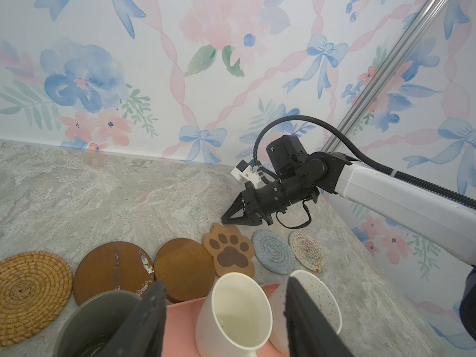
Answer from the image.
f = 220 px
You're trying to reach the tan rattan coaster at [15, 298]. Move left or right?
left

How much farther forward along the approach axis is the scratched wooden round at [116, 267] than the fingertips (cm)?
approximately 17.9 cm

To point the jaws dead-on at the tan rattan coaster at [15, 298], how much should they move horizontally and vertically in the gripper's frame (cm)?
left 25.6 cm / down 17.5 cm

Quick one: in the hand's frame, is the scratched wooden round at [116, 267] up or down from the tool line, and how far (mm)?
down 196 mm

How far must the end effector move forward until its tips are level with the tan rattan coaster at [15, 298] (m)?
approximately 0.119 m

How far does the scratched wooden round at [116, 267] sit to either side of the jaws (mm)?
left 159 mm

